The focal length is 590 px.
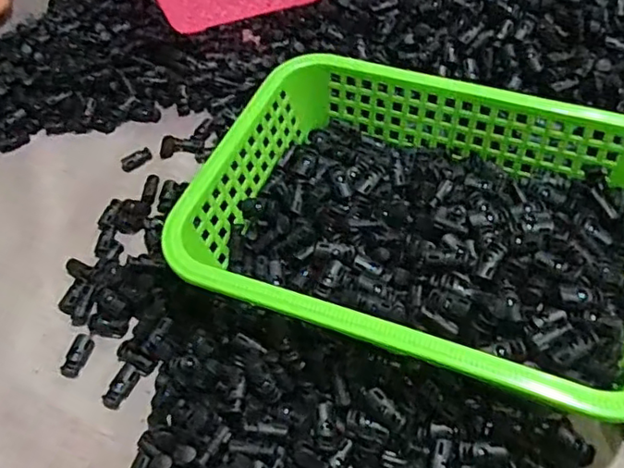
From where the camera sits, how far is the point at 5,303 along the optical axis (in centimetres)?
43.8

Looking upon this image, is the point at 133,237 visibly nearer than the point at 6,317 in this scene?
No

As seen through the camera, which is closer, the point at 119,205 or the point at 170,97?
the point at 119,205

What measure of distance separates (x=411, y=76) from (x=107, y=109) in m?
0.296

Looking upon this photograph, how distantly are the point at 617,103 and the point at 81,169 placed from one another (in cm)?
46.5

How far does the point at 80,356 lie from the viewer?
16.16 inches

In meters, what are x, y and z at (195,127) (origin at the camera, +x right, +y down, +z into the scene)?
(-0.111, -0.102, 0.561)

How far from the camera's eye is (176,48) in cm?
60.0

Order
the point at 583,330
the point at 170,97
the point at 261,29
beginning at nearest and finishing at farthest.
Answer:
1. the point at 583,330
2. the point at 170,97
3. the point at 261,29

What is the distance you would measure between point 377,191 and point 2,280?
0.952 ft

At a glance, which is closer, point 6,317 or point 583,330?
point 583,330

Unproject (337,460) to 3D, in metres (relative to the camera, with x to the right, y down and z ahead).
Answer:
(0.015, 0.130, 0.354)

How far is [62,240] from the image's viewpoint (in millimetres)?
473

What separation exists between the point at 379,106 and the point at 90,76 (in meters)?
0.297

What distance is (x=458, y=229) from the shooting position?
1.295ft

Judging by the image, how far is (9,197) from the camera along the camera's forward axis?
1.680 feet

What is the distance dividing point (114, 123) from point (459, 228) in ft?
1.147

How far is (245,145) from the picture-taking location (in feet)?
1.412

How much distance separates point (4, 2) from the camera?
2.317ft

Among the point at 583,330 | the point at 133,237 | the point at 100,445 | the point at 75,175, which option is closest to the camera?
the point at 583,330

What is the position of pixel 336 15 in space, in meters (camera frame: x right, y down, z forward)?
(0.025, -0.218, 0.580)

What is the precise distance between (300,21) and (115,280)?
34.4cm

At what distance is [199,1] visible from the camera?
1.878 feet
